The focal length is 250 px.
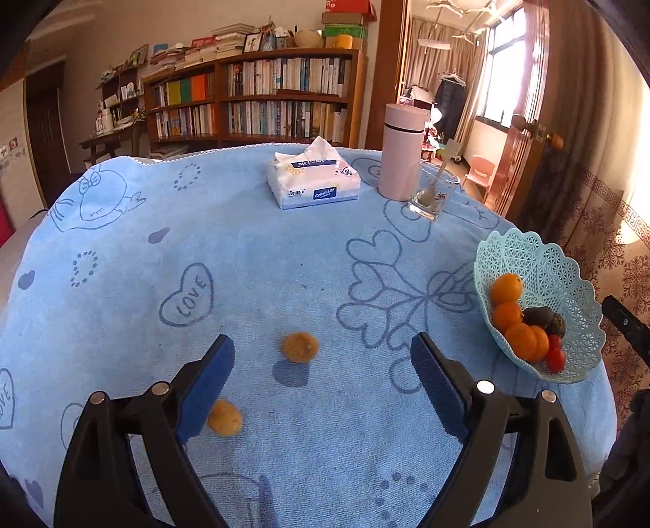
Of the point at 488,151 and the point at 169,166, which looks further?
the point at 488,151

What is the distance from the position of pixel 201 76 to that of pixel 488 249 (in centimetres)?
180.6

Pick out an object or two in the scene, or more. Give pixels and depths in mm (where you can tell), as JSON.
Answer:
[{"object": "pale blue lattice basket", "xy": [544, 264]}, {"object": "pink flask", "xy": [400, 152], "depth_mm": 340}, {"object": "spoon", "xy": [433, 197], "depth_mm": 349}, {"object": "tissue pack", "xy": [313, 180], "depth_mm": 336}]

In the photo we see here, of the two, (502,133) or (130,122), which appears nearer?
(130,122)

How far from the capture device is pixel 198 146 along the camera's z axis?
5.029 feet

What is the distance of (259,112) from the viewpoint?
1204 mm

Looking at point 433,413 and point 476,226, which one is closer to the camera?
point 433,413

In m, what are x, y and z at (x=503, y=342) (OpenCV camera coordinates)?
(0.154, 0.063, 0.164)

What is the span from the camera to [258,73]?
1.05m

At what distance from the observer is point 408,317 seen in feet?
0.76

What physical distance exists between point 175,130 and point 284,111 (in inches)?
36.66

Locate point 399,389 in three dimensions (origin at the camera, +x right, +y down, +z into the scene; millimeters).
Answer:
(63, 99, 179)

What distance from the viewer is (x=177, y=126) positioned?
4.566ft

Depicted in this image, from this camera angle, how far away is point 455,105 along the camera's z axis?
319.7 centimetres

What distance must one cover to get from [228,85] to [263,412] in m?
1.63

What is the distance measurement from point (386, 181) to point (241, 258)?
0.872ft

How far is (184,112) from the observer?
1.31 metres

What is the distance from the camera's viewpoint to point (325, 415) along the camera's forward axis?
0.533 ft
